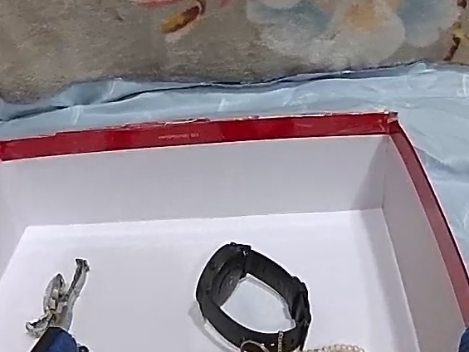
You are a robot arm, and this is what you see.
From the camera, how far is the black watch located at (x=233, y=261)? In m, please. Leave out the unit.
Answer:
0.335
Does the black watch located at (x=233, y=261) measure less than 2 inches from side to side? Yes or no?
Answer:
no
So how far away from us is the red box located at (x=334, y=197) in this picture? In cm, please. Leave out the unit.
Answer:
41.4
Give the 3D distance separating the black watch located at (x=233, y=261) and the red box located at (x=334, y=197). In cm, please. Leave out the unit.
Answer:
11.8
